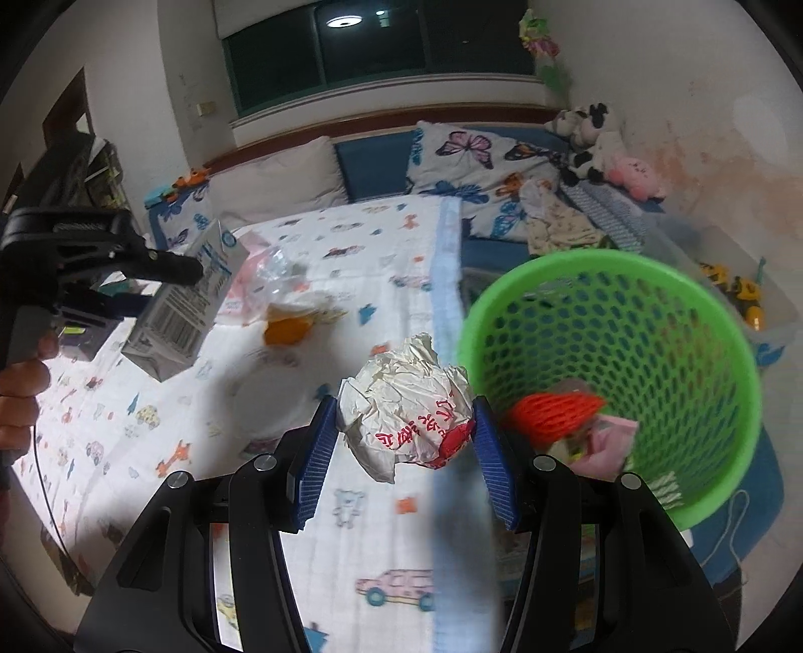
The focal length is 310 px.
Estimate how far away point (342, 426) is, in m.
0.111
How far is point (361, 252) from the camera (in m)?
0.407
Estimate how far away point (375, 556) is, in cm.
14.4
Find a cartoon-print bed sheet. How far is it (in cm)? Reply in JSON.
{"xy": [381, 552], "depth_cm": 14.5}
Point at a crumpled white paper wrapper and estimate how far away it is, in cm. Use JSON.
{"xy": [406, 401], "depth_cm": 10.8}
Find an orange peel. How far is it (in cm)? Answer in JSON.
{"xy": [287, 330], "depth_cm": 27.5}
